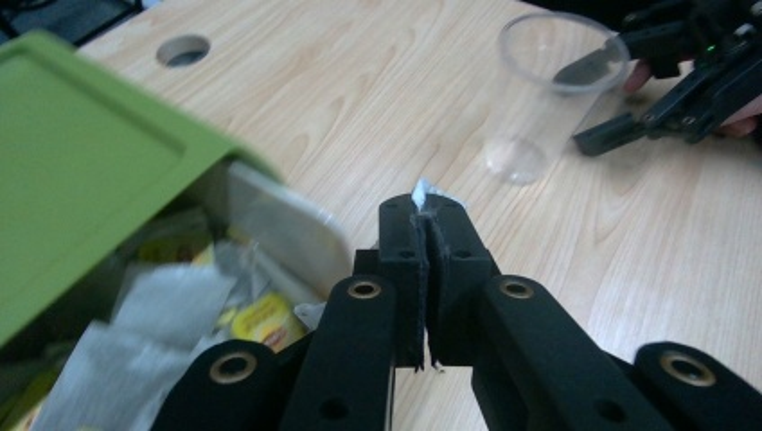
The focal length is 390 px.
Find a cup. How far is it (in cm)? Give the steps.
Position in the image: (565, 58)
Edge pixels: (498, 57), (578, 123)
Apparent span = sqrt((578 - 498)**2 + (123 - 57)**2) = 104 px
True span ~ 6.0 cm
Depth = focal length * true span / apparent span = 390 * 6.0 / 104 = 22.5 cm
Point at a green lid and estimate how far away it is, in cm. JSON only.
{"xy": [105, 151], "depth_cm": 13.4}
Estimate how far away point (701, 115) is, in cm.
23.8
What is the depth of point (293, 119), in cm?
31.8
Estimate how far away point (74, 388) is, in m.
0.141
